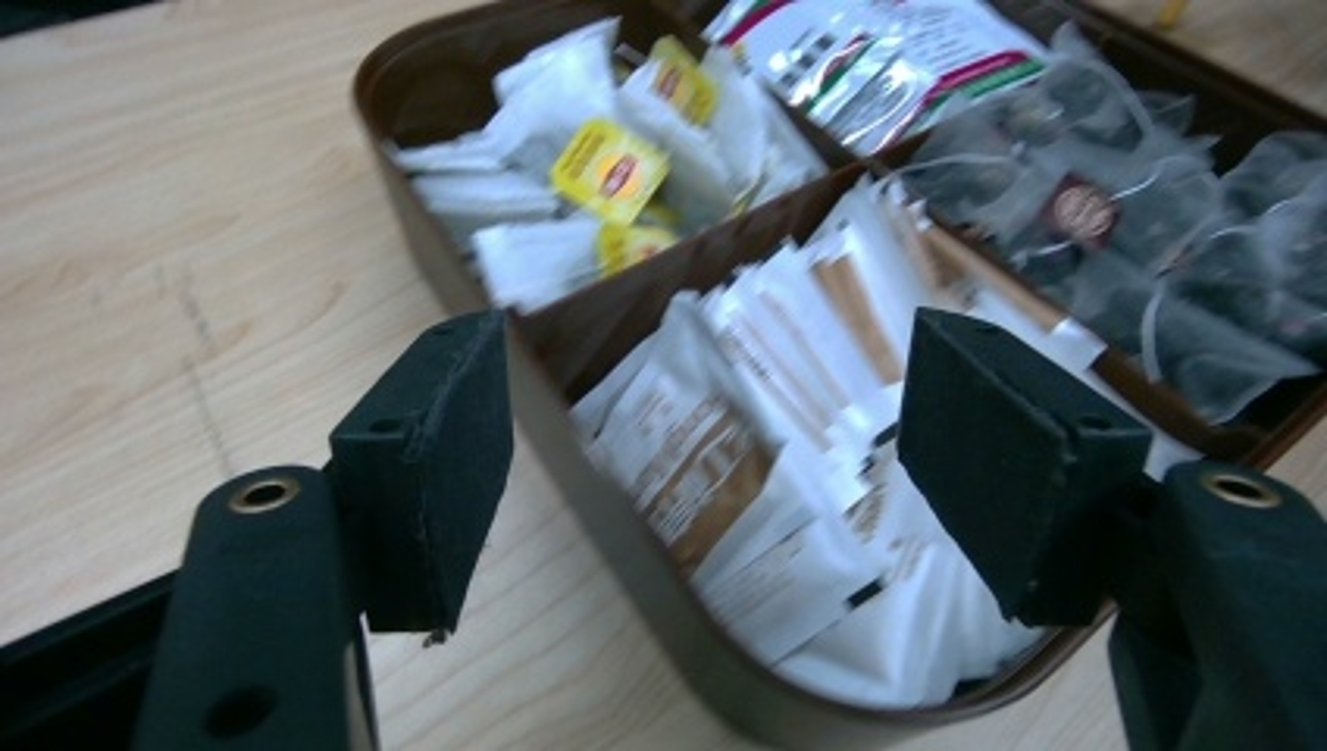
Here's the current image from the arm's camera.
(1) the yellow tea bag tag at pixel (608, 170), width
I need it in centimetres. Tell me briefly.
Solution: Probably around 3 cm.
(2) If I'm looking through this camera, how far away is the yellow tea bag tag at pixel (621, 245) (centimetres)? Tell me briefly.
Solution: About 20 cm from the camera.
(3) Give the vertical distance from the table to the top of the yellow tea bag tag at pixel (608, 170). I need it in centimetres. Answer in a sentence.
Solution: Its top is 5 cm up.
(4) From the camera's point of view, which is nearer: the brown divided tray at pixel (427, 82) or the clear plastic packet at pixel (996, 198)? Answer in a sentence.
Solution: The closer one is the clear plastic packet.
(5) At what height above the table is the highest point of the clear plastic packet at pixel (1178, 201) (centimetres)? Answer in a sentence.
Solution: Its top is 6 cm up.
